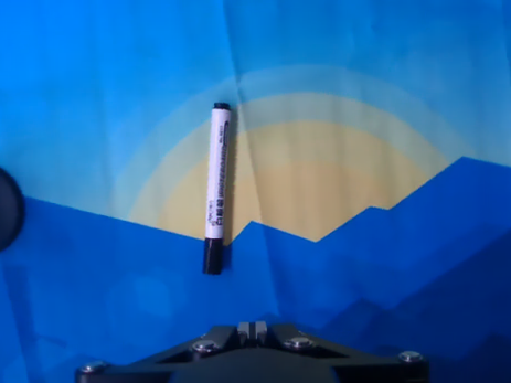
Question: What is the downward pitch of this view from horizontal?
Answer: 85 deg.

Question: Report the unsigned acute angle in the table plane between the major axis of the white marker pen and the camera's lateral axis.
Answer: 86 deg.

